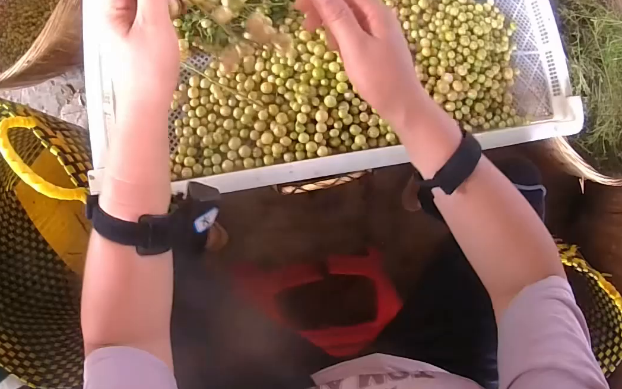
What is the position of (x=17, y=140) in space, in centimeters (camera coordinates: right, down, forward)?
(-84.9, -14.4, 80.3)

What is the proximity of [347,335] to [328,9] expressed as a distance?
1.679 ft

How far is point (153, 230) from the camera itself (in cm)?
26.8

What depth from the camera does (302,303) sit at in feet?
2.626

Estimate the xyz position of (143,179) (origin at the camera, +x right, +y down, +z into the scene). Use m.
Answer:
(-0.124, -0.010, 0.252)

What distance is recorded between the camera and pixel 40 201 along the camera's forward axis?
0.904 m

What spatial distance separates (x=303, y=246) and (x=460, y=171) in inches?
26.22

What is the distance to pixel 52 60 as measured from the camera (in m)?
0.608

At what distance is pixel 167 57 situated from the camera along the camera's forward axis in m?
0.221

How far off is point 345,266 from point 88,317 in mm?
661

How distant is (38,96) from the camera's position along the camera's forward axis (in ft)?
3.028

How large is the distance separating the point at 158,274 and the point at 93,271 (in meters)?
0.060

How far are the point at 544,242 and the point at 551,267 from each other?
27mm

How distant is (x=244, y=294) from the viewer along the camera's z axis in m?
0.825

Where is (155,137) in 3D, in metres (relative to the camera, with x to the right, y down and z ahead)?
(-0.112, -0.040, 0.245)

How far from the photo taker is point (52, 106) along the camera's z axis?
3.113ft

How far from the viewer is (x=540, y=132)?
521 mm
